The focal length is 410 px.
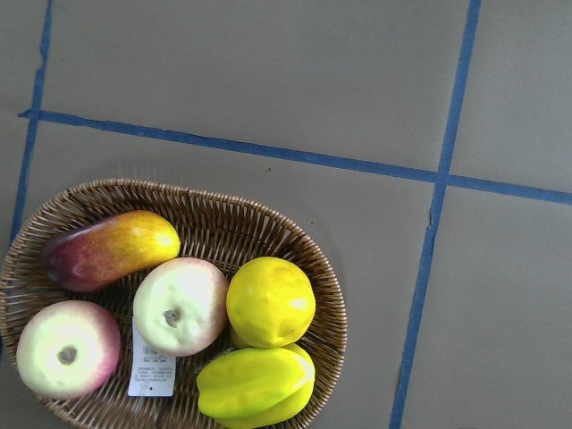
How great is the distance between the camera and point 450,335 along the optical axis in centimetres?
38.0

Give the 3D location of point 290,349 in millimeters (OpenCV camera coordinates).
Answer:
(2, 111, 336)

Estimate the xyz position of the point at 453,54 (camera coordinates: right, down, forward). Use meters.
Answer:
(0.150, -0.144, 0.373)

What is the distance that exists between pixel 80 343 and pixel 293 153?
0.243 metres

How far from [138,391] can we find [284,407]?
5.75 inches

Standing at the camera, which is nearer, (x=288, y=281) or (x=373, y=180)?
(x=288, y=281)

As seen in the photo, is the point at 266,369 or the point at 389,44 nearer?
the point at 266,369

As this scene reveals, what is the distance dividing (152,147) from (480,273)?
329mm

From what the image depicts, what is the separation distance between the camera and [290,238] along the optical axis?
0.354m

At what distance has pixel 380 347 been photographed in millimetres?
385

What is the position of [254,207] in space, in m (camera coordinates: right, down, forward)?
(-0.028, -0.004, 0.346)

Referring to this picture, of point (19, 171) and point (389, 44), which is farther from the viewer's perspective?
point (19, 171)

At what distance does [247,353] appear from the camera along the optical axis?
1.094ft

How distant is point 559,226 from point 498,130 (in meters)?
0.102

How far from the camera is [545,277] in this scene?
372mm

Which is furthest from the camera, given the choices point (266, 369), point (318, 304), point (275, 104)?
point (275, 104)

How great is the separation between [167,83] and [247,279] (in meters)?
0.208

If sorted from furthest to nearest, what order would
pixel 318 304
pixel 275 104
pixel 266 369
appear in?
pixel 275 104, pixel 318 304, pixel 266 369

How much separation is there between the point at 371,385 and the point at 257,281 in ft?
0.531

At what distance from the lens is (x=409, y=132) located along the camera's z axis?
0.378 metres

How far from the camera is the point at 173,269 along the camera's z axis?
332mm

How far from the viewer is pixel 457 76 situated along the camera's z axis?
0.374 meters

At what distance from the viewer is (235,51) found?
1.281 ft
